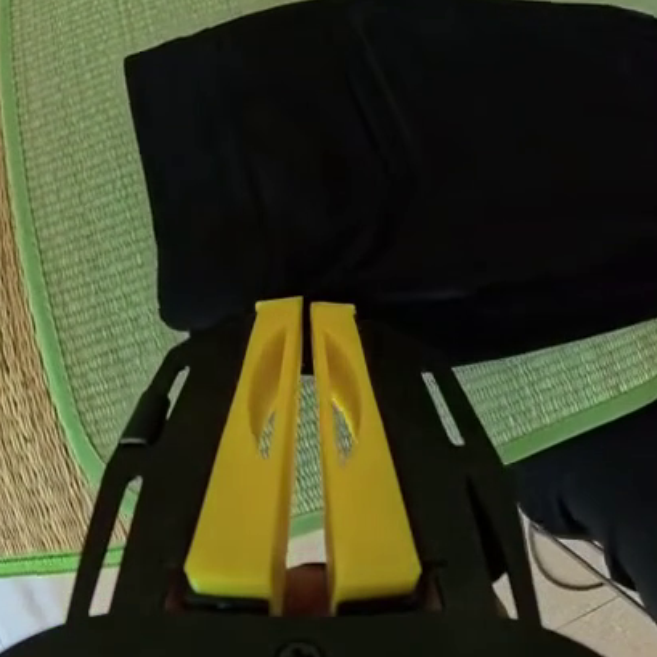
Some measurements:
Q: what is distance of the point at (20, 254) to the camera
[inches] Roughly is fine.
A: I'd estimate 10 in.
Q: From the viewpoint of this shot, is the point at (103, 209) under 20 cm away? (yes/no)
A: no
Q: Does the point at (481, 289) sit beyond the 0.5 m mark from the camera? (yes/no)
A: no
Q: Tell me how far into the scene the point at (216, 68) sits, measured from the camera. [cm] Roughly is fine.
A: 28 cm.
